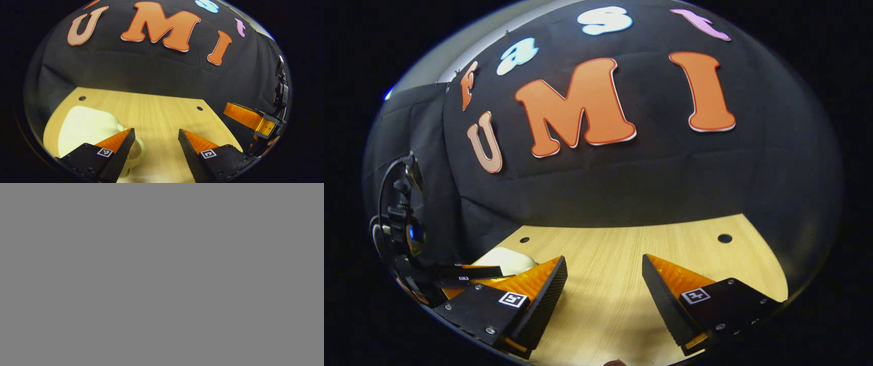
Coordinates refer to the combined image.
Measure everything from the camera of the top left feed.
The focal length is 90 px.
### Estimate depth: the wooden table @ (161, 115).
20.9 inches

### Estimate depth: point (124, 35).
13.3 inches

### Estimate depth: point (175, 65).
20.3 inches

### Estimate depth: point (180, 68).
21.2 inches

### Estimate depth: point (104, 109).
17.4 inches

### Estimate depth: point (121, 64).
17.8 inches

